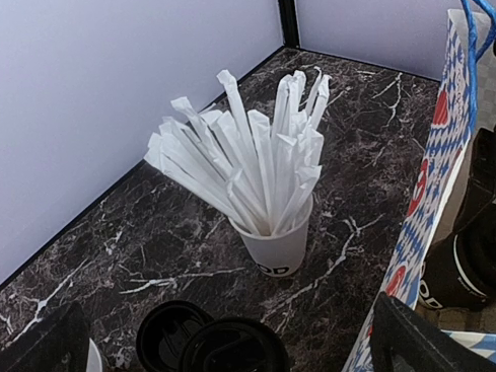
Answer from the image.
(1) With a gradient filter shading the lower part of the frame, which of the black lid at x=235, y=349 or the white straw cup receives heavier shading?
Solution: the black lid
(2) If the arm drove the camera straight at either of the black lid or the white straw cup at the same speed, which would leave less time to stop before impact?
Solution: the black lid
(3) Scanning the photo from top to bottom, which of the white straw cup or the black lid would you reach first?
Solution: the white straw cup
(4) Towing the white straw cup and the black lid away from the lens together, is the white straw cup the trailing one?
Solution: no
